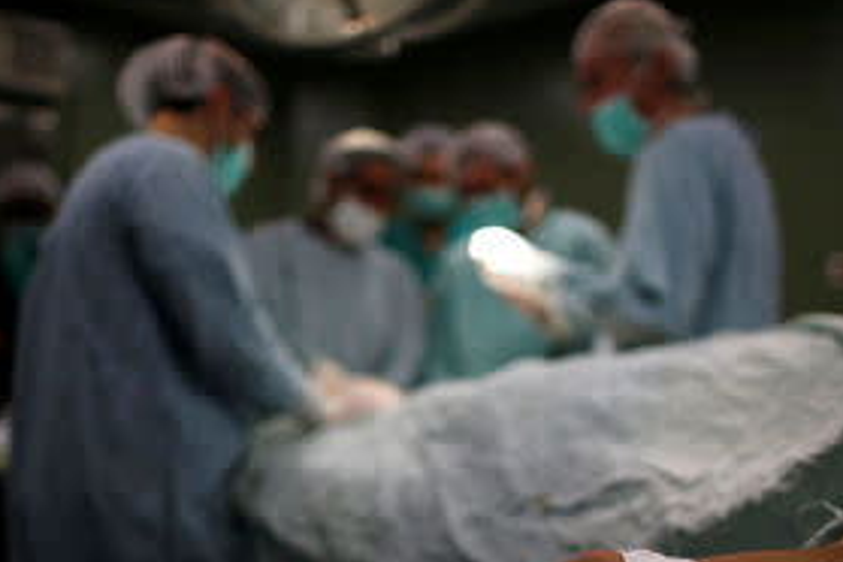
Q1. Find the depth of the surgeon in blue scrubs seen at (143, 460). Measure in m. No need to be exact.
A1. 1.8

Q2. Compute the depth of the surgical cap seen at (188, 77) in camera coordinates. Measure in m. No need to be exact.
A2. 1.9

Q3. The spot at pixel (475, 500) — depth (m)? No need to be exact.
A3. 1.5

Q4. Range to the spot at pixel (771, 391) (m)? No need to be exact.
A4. 1.3

Q5. Determine the distance from the spot at pixel (475, 433) to the surgical cap seen at (188, 77). Measure in m. No need to be exact.
A5. 0.9

Q6. What's the z-distance of the spot at pixel (397, 530) from the camera (m)? No need to be exact.
A6. 1.5

